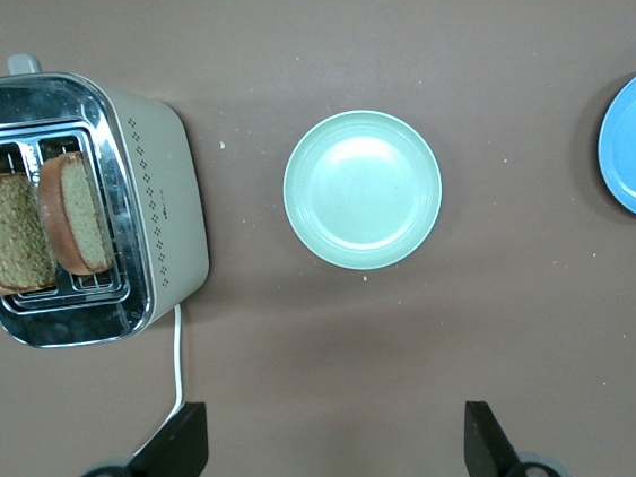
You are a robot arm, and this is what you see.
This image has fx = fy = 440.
To push the toaster aside, should the gripper travel along the left or right part of the frame?
left
The toaster lands on which side, left or right, if the image is flipped side-to-side?
right
